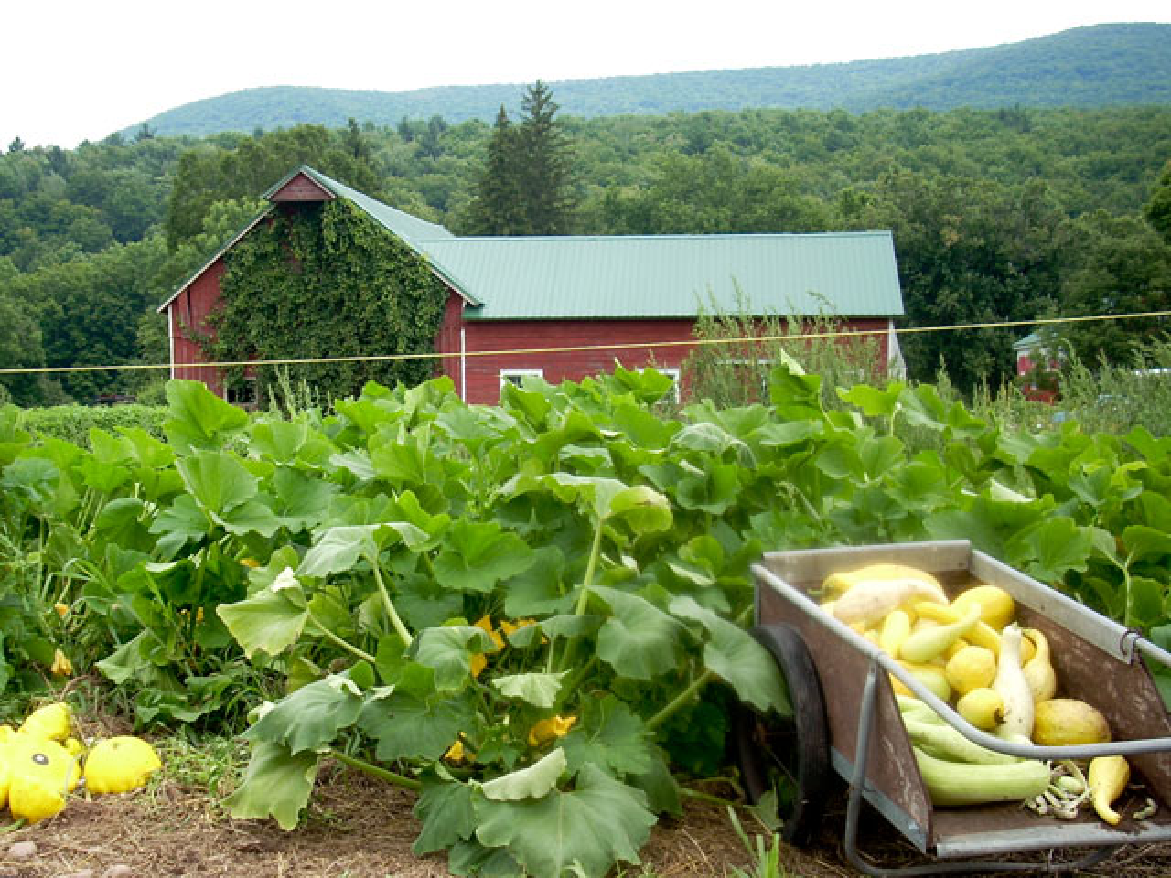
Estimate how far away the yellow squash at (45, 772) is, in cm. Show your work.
Opposite edges: (34, 736), (34, 823)
Actual size ≈ 18.5 cm
Size in pixels = 823 - 736 = 87 px
Focal length ≈ 1130 px
Depth = focal length × actual size / size in pixels = 1130 × 18.5 / 87 = 240.3 cm
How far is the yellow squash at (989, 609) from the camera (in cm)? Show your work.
Opposite edges: (955, 597), (1014, 619)
Actual size ≈ 13.2 cm
Size in pixels = √((1014 - 955)² + (619 - 597)²) = 63 px
Depth = focal length × actual size / size in pixels = 1130 × 13.2 / 63 = 236.8 cm
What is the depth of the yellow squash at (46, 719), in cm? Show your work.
Opposite edges: (20, 725), (72, 725)
Actual size ≈ 12.2 cm
Size in pixels = 72 - 20 = 52 px
Depth = focal length × actual size / size in pixels = 1130 × 12.2 / 52 = 265.1 cm
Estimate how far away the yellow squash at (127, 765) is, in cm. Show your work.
Opposite edges: (83, 765), (162, 765)
Actual size ≈ 17.4 cm
Size in pixels = 162 - 83 = 79 px
Depth = focal length × actual size / size in pixels = 1130 × 17.4 / 79 = 248.9 cm
